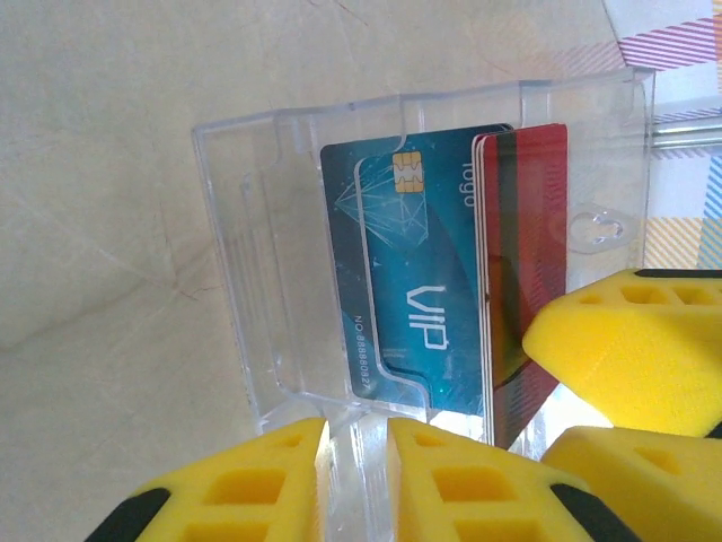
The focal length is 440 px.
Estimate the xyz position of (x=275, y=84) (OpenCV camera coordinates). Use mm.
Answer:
(-27, -64, 149)

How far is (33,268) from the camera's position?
0.339ft

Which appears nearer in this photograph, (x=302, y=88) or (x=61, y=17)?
(x=61, y=17)

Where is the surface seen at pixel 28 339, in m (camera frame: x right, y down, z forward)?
(-0.077, 0.016, 0.104)

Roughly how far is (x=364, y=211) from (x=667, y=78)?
0.577m

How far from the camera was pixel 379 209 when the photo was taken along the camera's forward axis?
12.4 cm

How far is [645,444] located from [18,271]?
5.22 inches

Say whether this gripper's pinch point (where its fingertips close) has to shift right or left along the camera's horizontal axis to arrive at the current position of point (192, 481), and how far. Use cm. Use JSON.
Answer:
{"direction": "left", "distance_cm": 2.5}

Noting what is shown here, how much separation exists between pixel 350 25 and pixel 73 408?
6.31 inches

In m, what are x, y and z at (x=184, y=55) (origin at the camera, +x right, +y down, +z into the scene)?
(-0.048, -0.062, 0.125)

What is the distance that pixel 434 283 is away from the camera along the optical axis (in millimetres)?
117

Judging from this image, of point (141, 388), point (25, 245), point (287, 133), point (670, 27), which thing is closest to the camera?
point (25, 245)

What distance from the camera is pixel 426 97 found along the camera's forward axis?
21.0 cm

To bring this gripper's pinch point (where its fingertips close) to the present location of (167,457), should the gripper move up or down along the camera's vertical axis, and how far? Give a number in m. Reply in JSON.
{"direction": "down", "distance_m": 0.021}

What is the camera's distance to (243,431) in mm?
154

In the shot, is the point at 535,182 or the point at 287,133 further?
the point at 287,133

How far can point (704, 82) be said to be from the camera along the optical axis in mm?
517

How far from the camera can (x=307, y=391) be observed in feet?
0.573

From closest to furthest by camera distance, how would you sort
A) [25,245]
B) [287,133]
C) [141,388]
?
[25,245], [141,388], [287,133]

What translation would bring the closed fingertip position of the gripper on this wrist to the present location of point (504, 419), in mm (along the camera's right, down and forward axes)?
(40, 5, 28)

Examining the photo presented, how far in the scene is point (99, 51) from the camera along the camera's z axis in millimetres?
109

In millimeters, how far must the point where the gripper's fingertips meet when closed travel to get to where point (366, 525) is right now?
141

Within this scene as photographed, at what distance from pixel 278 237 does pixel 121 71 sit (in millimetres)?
67

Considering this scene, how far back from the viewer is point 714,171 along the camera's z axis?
0.609m

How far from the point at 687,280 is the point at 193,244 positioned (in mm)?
140

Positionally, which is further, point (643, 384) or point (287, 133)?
point (287, 133)
